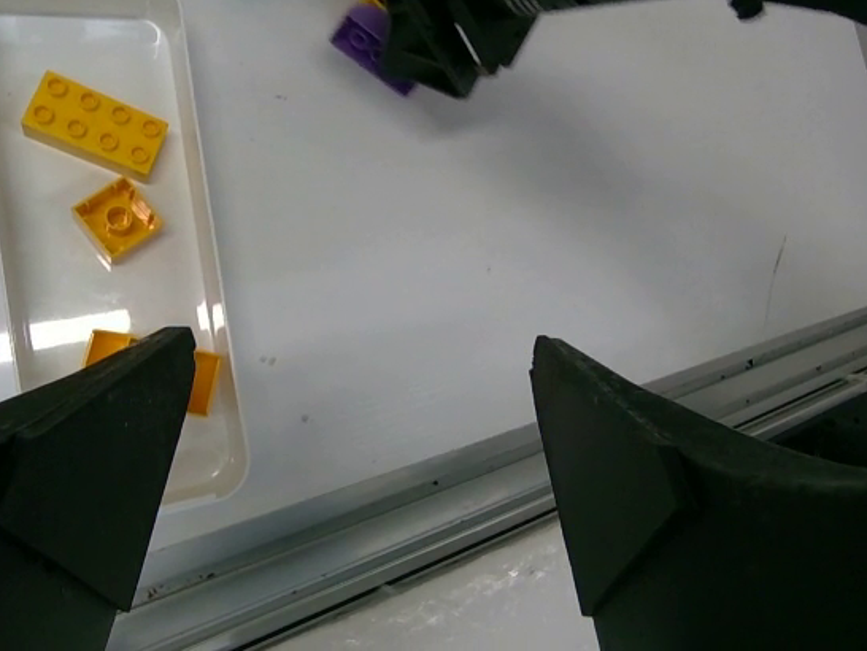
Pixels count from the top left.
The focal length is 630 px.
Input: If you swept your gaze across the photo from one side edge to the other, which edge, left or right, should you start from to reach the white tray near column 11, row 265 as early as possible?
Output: left
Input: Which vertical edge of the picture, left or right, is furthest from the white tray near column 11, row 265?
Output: right
